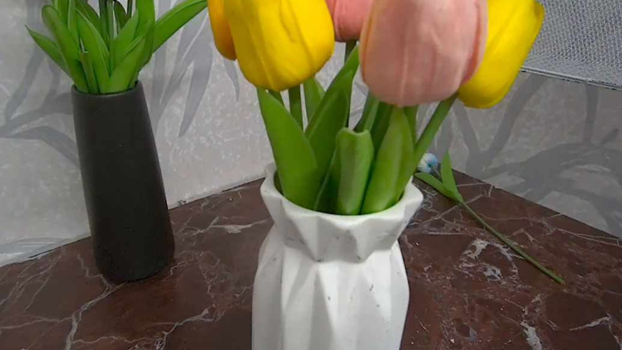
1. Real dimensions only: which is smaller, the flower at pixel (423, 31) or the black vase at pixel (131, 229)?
The flower.
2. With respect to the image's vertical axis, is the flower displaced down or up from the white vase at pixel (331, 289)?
Up.
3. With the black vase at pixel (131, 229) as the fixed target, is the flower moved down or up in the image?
Down.
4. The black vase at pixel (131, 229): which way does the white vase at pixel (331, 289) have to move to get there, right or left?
Left.
